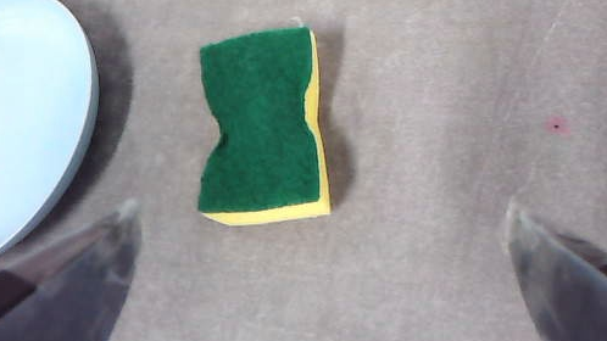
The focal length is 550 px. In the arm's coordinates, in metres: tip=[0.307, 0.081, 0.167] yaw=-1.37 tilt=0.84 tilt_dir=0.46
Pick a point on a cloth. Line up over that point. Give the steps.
Cloth: at (262, 127)
Going straight down, the gripper lands at: (409, 296)
Error right in the picture ≈ -0.067 m
Error up in the picture ≈ 0.081 m
Picture right, in the arm's axes = (cos(yaw), sin(yaw)) = (cos(-1.37), sin(-1.37)) = (0.199, -0.980)
Picture up, in the arm's axes = (-sin(yaw), cos(yaw)) = (0.980, 0.199)
Move = error right · picture right + error up · picture up = -0.067 · (0.199, -0.980) + 0.081 · (0.980, 0.199) = (0.066, 0.082) m
New position = tip + move = (0.307, 0.081) + (0.066, 0.082) = (0.373, 0.163) m
Length of the move = √(0.066² + 0.082²) = 0.105 m
Lined up already (within 0.02 m)? 0.105 ≥ 0.02, so no
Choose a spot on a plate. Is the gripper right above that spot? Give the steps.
Plate: at (0, 129)
Going straight down, the gripper lands at: (409, 296)
Error right in the picture ≈ -0.269 m
Error up in the picture ≈ 0.112 m
Picture right, in the arm's axes = (cos(yaw), sin(yaw)) = (cos(-1.37), sin(-1.37)) = (0.199, -0.980)
Picture up, in the arm's axes = (-sin(yaw), cos(yaw)) = (0.980, 0.199)
Move = error right · picture right + error up · picture up = -0.269 · (0.199, -0.980) + 0.112 · (0.980, 0.199) = (0.056, 0.286) m
New position = tip + move = (0.307, 0.081) + (0.056, 0.286) = (0.363, 0.367) m
Length of the move = √(0.056² + 0.286²) = 0.291 m
Lined up (within 0.02 m)? 0.291 ≥ 0.02, so no
